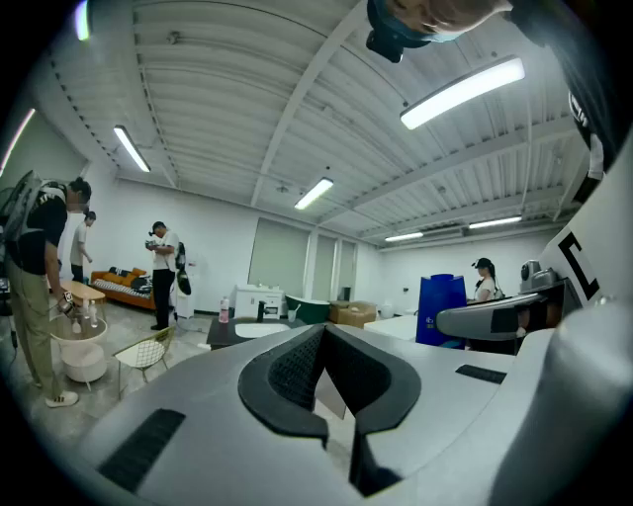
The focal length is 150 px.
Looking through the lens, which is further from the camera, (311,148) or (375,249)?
(375,249)

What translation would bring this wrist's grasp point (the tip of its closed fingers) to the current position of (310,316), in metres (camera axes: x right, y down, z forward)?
(-0.189, 1.481, 3.235)

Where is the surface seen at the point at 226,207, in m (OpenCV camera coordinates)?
(-2.213, -1.096, 3.238)

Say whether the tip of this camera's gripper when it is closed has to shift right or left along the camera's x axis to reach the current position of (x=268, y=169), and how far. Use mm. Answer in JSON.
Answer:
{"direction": "left", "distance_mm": 836}

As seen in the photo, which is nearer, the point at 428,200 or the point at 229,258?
the point at 428,200

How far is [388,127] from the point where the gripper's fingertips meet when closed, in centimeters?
201.6

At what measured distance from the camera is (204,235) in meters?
2.926

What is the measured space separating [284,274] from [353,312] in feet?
6.535

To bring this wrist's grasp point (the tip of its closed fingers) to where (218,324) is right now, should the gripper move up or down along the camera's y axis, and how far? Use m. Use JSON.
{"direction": "down", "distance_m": 0.472}

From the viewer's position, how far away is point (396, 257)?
16.593 feet

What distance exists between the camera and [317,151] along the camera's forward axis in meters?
1.817

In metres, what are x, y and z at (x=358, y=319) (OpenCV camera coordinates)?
(0.874, 1.460, 2.979)

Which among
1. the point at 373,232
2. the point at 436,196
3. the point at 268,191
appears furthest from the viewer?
the point at 373,232

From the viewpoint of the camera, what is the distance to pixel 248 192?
9.986 ft

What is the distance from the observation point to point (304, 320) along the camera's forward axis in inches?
128.83

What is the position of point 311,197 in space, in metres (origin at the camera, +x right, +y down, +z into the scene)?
(-0.115, -0.941, 2.471)

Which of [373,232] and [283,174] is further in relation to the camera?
[373,232]

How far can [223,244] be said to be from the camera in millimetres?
3148

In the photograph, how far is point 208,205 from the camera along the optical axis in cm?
299.6

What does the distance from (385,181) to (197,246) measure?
4023mm

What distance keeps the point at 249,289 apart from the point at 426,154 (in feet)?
12.325

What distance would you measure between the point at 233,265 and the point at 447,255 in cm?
577.1

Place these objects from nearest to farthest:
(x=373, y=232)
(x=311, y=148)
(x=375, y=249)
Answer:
(x=311, y=148)
(x=373, y=232)
(x=375, y=249)

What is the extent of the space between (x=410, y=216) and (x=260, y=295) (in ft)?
12.991

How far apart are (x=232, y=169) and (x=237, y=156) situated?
15.96 inches

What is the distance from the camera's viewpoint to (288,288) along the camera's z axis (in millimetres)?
3892

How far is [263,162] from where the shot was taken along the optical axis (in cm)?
191.8
